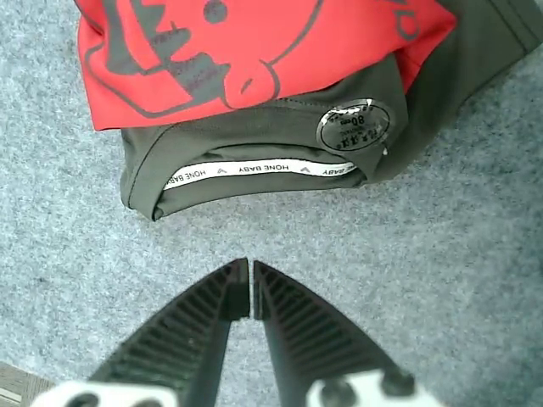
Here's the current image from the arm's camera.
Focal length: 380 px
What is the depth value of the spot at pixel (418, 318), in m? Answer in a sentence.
The range from the camera to the spot at pixel (418, 318) is 0.238m.
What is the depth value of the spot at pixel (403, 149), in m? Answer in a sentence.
The range from the camera to the spot at pixel (403, 149) is 0.206m.
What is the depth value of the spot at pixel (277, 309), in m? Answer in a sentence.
The range from the camera to the spot at pixel (277, 309) is 0.107m.
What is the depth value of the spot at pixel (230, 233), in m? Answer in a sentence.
The range from the camera to the spot at pixel (230, 233) is 0.244m.
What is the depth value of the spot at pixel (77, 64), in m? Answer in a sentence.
The range from the camera to the spot at pixel (77, 64) is 0.232m.
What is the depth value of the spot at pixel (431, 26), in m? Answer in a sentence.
The range from the camera to the spot at pixel (431, 26) is 0.166m.
